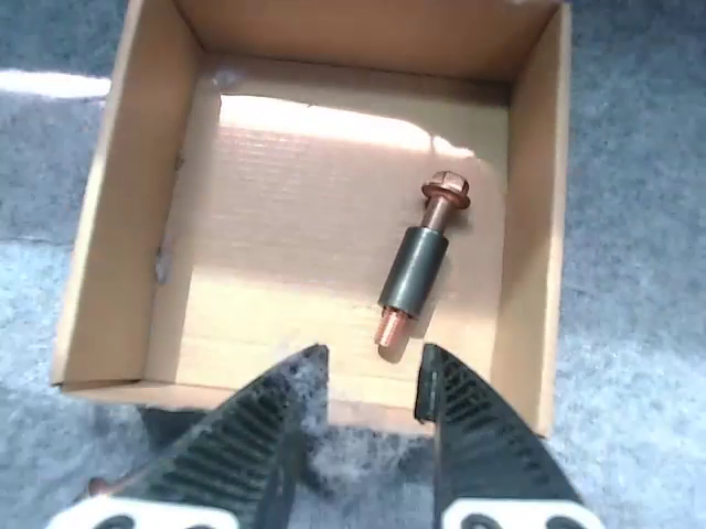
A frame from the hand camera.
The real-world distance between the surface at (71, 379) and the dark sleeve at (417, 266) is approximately 0.121 meters.
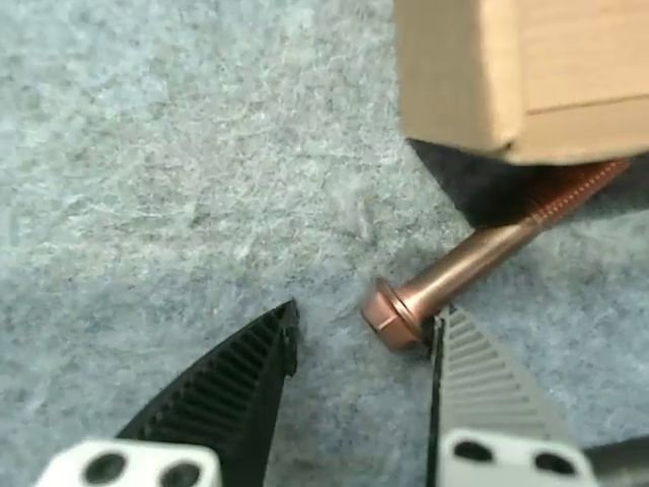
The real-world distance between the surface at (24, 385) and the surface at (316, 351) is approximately 0.079 meters.
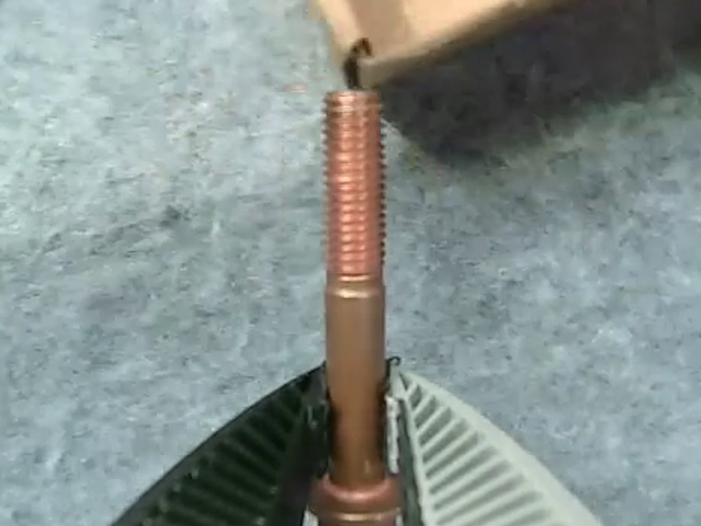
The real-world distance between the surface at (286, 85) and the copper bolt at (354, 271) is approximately 0.066 meters.
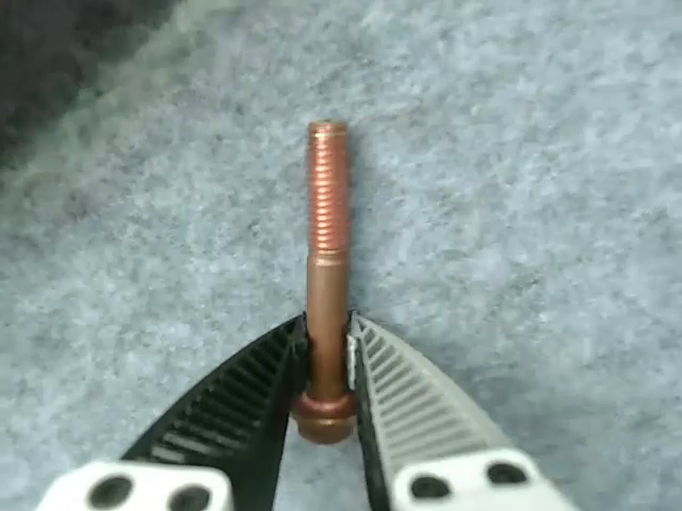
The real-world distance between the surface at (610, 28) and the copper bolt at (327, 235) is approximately 0.072 meters.
